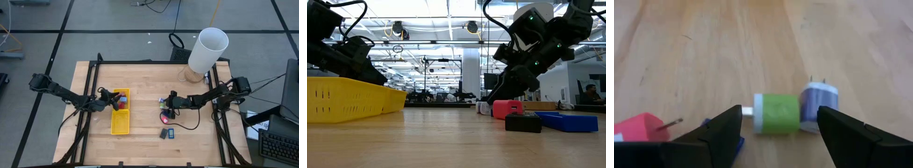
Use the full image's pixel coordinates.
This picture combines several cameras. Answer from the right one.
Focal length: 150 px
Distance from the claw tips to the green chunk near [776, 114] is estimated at 0.4 centimetres.
